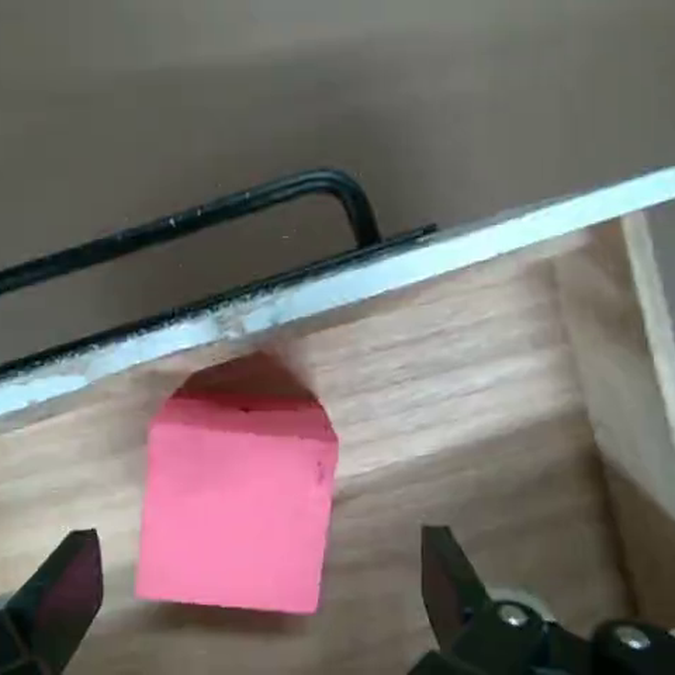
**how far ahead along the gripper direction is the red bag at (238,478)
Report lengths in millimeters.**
16 mm

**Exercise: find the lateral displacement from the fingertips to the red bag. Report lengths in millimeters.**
9 mm to the left

